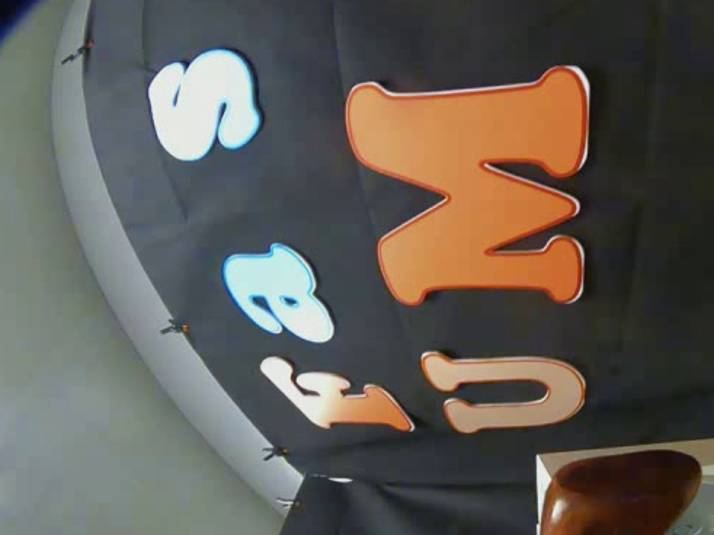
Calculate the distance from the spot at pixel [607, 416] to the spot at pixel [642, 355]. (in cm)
19.1 cm
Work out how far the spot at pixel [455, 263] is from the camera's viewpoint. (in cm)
64.1 cm
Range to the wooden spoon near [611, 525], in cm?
6.4 cm
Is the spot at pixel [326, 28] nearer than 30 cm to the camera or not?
no
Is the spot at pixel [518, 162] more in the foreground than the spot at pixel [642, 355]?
yes
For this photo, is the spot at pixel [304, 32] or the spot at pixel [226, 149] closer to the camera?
the spot at pixel [304, 32]
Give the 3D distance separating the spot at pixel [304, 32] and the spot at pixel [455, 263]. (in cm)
42.4 cm
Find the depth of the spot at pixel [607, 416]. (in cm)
71.8 cm
